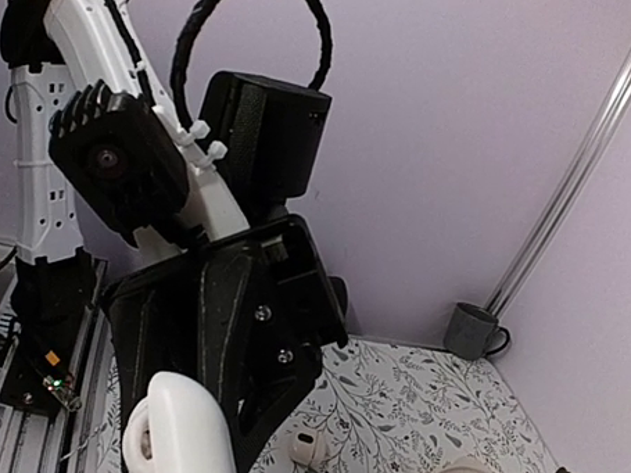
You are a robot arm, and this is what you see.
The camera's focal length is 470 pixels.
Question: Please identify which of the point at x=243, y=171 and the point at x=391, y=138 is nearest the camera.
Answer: The point at x=243, y=171

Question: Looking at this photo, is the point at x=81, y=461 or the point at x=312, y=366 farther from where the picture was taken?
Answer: The point at x=81, y=461

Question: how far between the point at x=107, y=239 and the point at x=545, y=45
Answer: About 76.6 centimeters

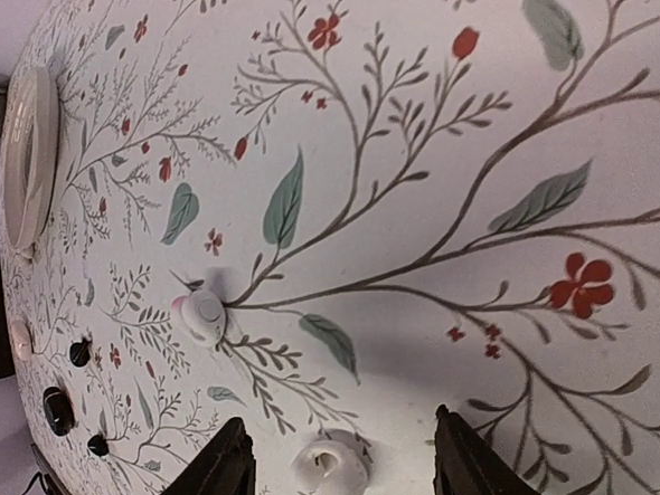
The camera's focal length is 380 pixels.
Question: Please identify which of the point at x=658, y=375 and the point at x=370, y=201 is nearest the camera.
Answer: The point at x=658, y=375

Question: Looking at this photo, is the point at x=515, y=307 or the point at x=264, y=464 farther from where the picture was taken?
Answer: The point at x=264, y=464

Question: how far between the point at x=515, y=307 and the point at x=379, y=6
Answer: About 9.4 centimeters

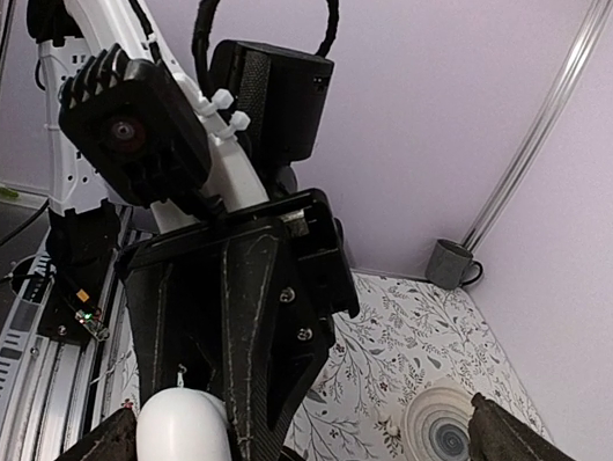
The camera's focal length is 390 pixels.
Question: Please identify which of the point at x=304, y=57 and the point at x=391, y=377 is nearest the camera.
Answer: The point at x=304, y=57

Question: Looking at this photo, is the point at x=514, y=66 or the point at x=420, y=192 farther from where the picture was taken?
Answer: The point at x=420, y=192

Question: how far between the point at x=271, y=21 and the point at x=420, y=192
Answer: About 44.8 centimeters

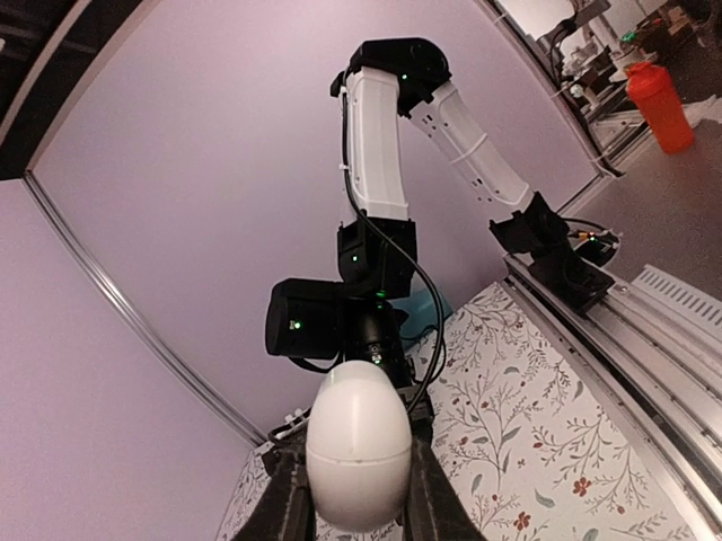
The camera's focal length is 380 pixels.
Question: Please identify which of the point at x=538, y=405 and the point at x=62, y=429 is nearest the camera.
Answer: The point at x=538, y=405

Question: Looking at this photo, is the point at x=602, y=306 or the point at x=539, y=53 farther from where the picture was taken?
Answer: The point at x=539, y=53

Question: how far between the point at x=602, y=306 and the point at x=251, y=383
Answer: About 75.4 centimeters

